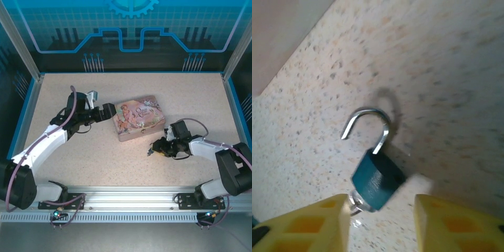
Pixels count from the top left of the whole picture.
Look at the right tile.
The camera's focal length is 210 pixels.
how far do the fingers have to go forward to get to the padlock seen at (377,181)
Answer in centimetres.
0.9 centimetres
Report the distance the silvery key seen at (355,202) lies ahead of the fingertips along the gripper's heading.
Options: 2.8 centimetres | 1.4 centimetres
2.8 centimetres
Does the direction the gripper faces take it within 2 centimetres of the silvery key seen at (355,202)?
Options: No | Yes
No
